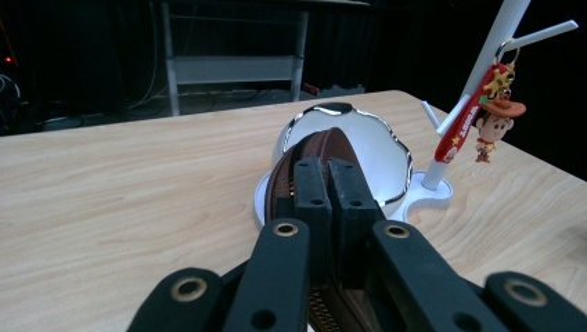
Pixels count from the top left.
Q: Okay, pixel 28,151 versus pixel 97,53: which one's closer to the camera?
A: pixel 28,151
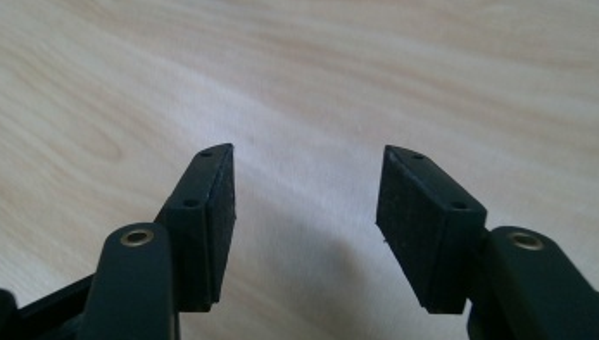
Q: Okay, pixel 119,263 versus pixel 271,64: which one's closer to the camera?
A: pixel 119,263
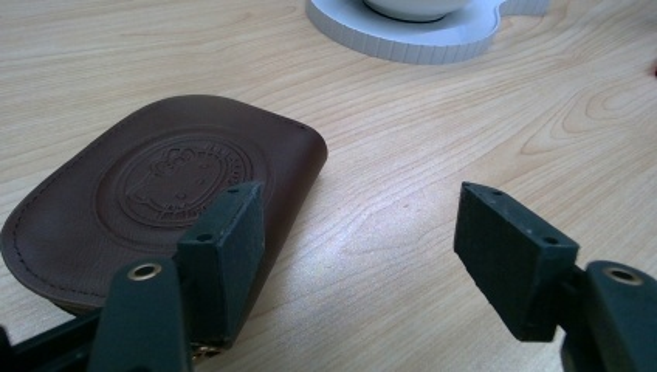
Q: Okay, pixel 234,315 versus pixel 372,151: which one's closer to the camera?
A: pixel 234,315
